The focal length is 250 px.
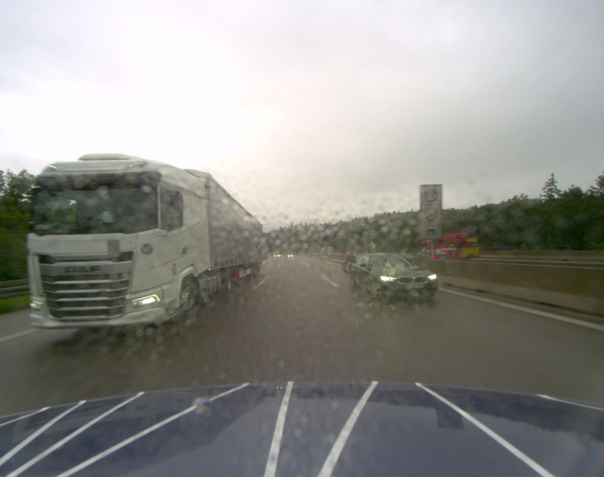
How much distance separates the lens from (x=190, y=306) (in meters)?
5.70

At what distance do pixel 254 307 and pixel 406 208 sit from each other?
34.2 feet

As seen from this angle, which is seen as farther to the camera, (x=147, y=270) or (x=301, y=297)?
(x=301, y=297)

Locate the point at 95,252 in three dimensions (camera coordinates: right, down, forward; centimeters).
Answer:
(-373, 26, 427)

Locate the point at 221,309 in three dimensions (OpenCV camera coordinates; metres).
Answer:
(-2.55, 2.21, 7.49)

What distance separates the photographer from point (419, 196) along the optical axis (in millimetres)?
13754

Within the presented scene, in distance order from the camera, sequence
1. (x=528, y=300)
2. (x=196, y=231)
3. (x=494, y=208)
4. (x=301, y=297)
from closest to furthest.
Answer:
(x=196, y=231)
(x=528, y=300)
(x=301, y=297)
(x=494, y=208)

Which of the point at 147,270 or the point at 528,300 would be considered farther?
the point at 528,300

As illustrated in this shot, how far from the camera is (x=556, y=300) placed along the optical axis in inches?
253

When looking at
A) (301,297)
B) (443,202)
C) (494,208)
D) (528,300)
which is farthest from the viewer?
(494,208)

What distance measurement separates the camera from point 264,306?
25.1ft

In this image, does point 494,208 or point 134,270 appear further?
point 494,208

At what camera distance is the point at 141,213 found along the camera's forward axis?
6.69 meters

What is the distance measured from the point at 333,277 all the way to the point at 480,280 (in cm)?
834

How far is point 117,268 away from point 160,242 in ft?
2.75

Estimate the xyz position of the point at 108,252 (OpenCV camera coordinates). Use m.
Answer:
(-3.47, 0.25, 4.25)

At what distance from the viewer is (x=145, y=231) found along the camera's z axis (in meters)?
4.53

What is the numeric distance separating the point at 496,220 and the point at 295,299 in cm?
7073

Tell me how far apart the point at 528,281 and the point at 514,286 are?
0.46m

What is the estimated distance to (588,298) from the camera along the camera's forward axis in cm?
584

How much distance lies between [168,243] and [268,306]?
393 cm

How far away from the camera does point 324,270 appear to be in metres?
22.6

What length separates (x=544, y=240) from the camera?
5137 centimetres
